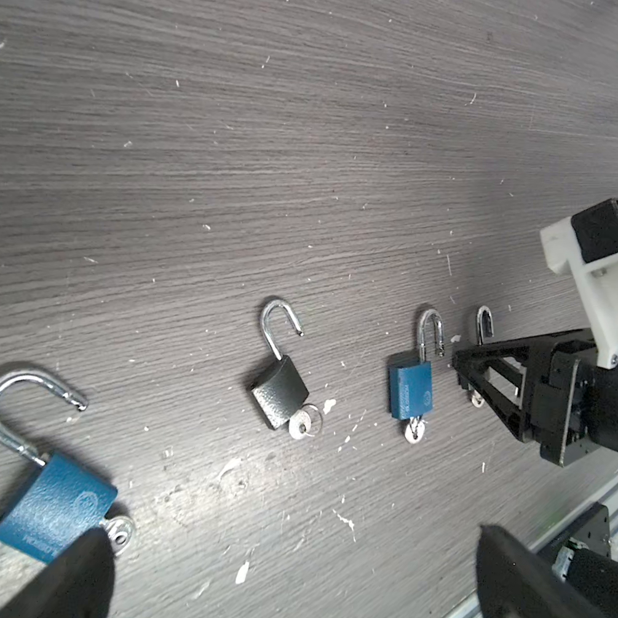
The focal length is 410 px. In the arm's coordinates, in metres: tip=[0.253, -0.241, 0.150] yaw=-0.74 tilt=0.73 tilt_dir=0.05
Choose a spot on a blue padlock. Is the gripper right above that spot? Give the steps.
Blue padlock: at (63, 501)
Where the gripper would land: (140, 432)
Gap right in the picture: about -0.035 m
Gap up in the picture: about -0.021 m
Picture right, in the arm's axes = (cos(yaw), sin(yaw)) = (cos(-0.74), sin(-0.74)) = (0.738, -0.674)
Picture up, in the arm's axes = (-sin(yaw), cos(yaw)) = (0.674, 0.738)
Move = gap right * picture right + gap up * picture up = -0.035 * (0.738, -0.674) + (-0.021) * (0.674, 0.738) = (-0.040, 0.008) m
Goal = tip + move = (0.253, -0.241) + (-0.040, 0.008) = (0.213, -0.233) m
Length of the move = sqrt((-0.040)^2 + 0.008^2) = 0.041 m
Lined up (within 0.02 m)? 0.041 >= 0.02, so no
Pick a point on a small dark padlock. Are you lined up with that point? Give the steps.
Small dark padlock: at (277, 388)
Where the gripper would land: (140, 432)
Gap right in the picture: about 0.074 m
Gap up in the picture: about 0.017 m
Picture right, in the arm's axes = (cos(yaw), sin(yaw)) = (cos(-0.74), sin(-0.74)) = (0.738, -0.674)
Picture up, in the arm's axes = (-sin(yaw), cos(yaw)) = (0.674, 0.738)
Move = gap right * picture right + gap up * picture up = 0.074 * (0.738, -0.674) + 0.017 * (0.674, 0.738) = (0.066, -0.037) m
Goal = tip + move = (0.253, -0.241) + (0.066, -0.037) = (0.319, -0.278) m
Length of the move = sqrt(0.066^2 + (-0.037)^2) = 0.076 m
Lined up (within 0.02 m)? 0.076 >= 0.02, so no
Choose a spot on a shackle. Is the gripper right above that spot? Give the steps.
Shackle: at (23, 376)
Where the gripper would land: (140, 432)
Gap right in the picture: about -0.051 m
Gap up in the picture: about 0.031 m
Picture right, in the arm's axes = (cos(yaw), sin(yaw)) = (cos(-0.74), sin(-0.74)) = (0.738, -0.674)
Picture up, in the arm's axes = (-sin(yaw), cos(yaw)) = (0.674, 0.738)
Move = gap right * picture right + gap up * picture up = -0.051 * (0.738, -0.674) + 0.031 * (0.674, 0.738) = (-0.017, 0.057) m
Goal = tip + move = (0.253, -0.241) + (-0.017, 0.057) = (0.236, -0.184) m
Length of the move = sqrt((-0.017)^2 + 0.057^2) = 0.059 m
Lined up (within 0.02 m)? 0.059 >= 0.02, so no
